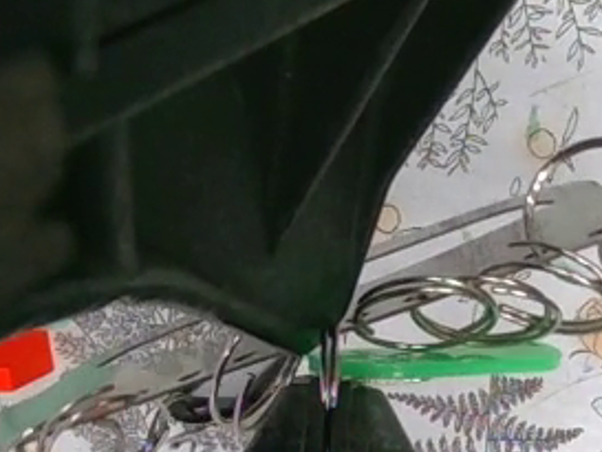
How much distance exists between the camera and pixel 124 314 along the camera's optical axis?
0.331 meters

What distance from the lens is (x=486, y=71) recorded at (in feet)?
0.908

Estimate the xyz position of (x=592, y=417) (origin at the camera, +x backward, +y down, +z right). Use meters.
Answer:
(-0.281, 0.058, 0.089)

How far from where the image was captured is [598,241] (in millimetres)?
272

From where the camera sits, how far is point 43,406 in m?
0.348

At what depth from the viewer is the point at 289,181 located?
10.8 centimetres

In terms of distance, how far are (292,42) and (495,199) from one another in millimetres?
195

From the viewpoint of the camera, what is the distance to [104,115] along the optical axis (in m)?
0.055

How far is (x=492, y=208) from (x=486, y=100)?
3.2cm

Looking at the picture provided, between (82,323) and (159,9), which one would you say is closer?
(159,9)

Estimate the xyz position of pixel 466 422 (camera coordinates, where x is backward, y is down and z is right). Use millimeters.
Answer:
(-294, 62, 52)

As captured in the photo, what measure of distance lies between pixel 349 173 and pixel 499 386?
184 mm

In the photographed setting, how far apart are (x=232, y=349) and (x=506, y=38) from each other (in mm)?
134

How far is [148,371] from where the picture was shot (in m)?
0.333

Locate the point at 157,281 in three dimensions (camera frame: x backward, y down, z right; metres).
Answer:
(-0.084, 0.005, -0.012)

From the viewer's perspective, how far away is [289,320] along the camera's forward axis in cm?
12.9

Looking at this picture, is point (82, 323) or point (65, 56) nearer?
point (65, 56)

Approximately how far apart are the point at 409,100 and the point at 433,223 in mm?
170

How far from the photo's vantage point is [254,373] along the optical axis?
323 mm

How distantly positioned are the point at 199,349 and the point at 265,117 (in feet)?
0.770
